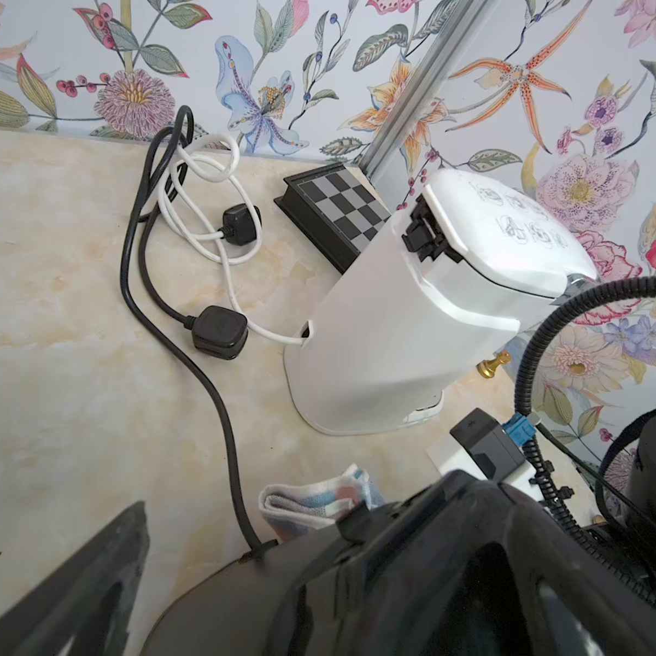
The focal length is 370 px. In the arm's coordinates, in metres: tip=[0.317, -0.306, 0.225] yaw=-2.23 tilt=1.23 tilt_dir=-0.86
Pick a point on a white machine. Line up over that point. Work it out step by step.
White machine: pixel (468, 267)
Spot straight below the gripper: (167, 605)
Offset right in the image ≈ 0.098 m
Offset up in the image ≈ 0.148 m
Image right, in the arm's axes = (cos(yaw), sin(yaw)) = (cos(-2.23), sin(-2.23)) = (-0.612, -0.790)
Image up, in the arm's axes = (-sin(yaw), cos(yaw)) = (0.790, -0.612)
Move = offset right · image right + offset up · image up = 0.098 · (-0.612, -0.790) + 0.148 · (0.790, -0.612) = (0.057, -0.168) m
New position = tip + move = (0.317, -0.306) + (0.057, -0.168) = (0.374, -0.474) m
Length of the move = √(0.057² + (-0.168)²) = 0.177 m
Lined up before the move (within 0.02 m)? 0.177 ≥ 0.02, so no
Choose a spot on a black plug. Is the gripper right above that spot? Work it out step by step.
Black plug: pixel (238, 226)
Spot straight below the gripper: (167, 605)
Offset right in the image ≈ -0.018 m, ignoring height (the point only appears right of the landing spot because of the viewpoint)
Offset up in the image ≈ 0.329 m
Image right, in the arm's axes = (cos(yaw), sin(yaw)) = (cos(-2.23), sin(-2.23)) = (-0.612, -0.790)
Image up, in the arm's axes = (-sin(yaw), cos(yaw)) = (0.790, -0.612)
Move = offset right · image right + offset up · image up = -0.018 · (-0.612, -0.790) + 0.329 · (0.790, -0.612) = (0.271, -0.187) m
New position = tip + move = (0.317, -0.306) + (0.271, -0.187) = (0.588, -0.493) m
Length of the move = √(0.271² + (-0.187)²) = 0.329 m
Lined up (within 0.02 m)? 0.329 ≥ 0.02, so no
